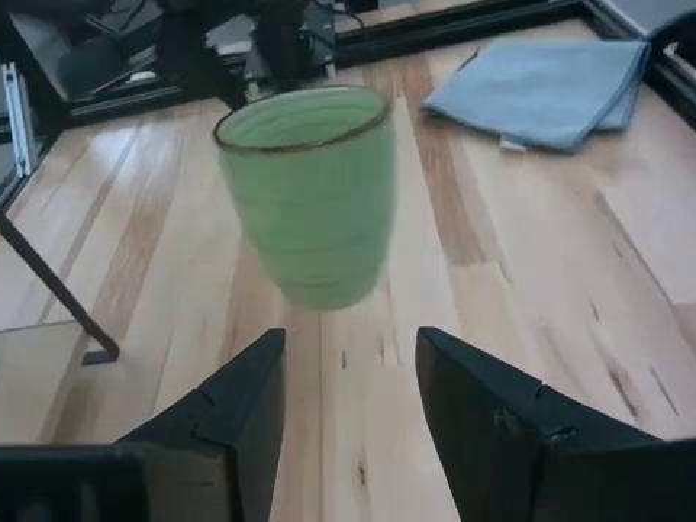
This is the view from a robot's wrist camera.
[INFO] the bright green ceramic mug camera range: 0.226 metres.
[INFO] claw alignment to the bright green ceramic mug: Left by 0.001 metres, up by 0.012 metres.
